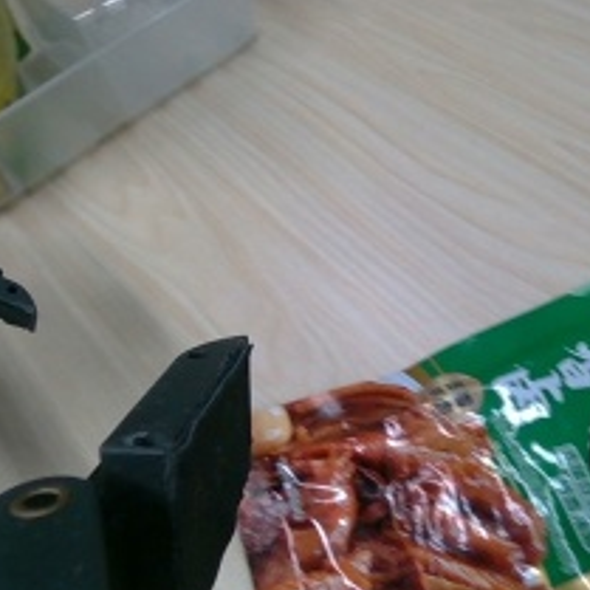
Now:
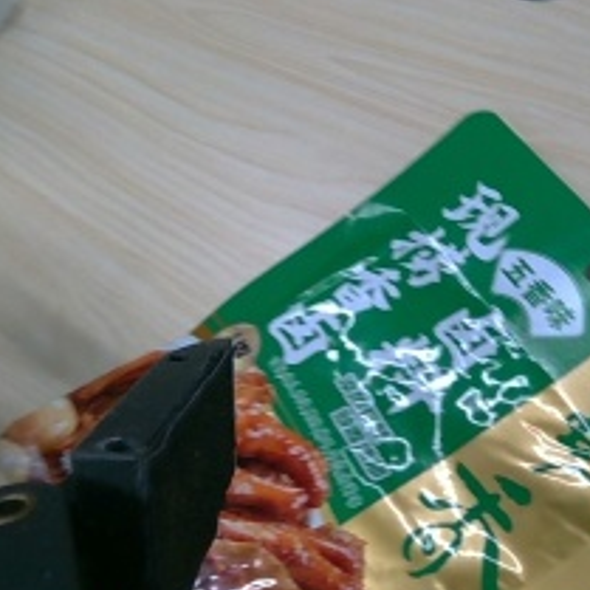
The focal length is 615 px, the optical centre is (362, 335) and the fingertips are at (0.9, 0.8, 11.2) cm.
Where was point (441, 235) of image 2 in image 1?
out of view
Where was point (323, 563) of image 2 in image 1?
out of view
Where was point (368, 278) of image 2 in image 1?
out of view
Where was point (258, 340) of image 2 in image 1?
[481, 394]
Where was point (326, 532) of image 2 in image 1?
out of view
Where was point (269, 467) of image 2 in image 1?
[486, 517]
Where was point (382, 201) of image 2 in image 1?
out of view
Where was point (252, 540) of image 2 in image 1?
[467, 584]
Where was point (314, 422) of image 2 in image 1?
[534, 483]
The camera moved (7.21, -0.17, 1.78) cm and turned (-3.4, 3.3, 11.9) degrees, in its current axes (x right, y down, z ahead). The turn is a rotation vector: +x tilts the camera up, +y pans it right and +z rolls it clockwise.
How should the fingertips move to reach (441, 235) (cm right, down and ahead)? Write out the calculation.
Match in image 1: out of view, so can't triangulate
Depth by eye ≈ 23.2 cm
Right of the camera = (x − centre x) × depth ÷ focal length = (441 − 362) × 23.2 ÷ 615 = 3.0 cm
Down from the camera = (y − centre y) × depth ÷ focal length = (235 − 335) × 23.2 ÷ 615 = -3.8 cm
Offset = (right, down, depth) − fingertips = (3.0, -3.8, 23.2) − (0.9, 0.8, 11.2) = (2.1, -4.6, 12.0) cm
Between the fingers? no
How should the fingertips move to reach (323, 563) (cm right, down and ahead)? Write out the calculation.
Match in image 1: out of view, so can't triangulate
Depth by eye ≈ 18.6 cm
Right of the camera = (x − centre x) × depth ÷ focal length = (323 − 362) × 18.6 ÷ 615 = -1.2 cm
Down from the camera = (y − centre y) × depth ÷ focal length = (563 − 335) × 18.6 ÷ 615 = 6.9 cm
Offset = (right, down, depth) − fingertips = (-1.2, 6.9, 18.6) − (0.9, 0.8, 11.2) = (-2.1, 6.1, 7.4) cm
Between the fingers? no
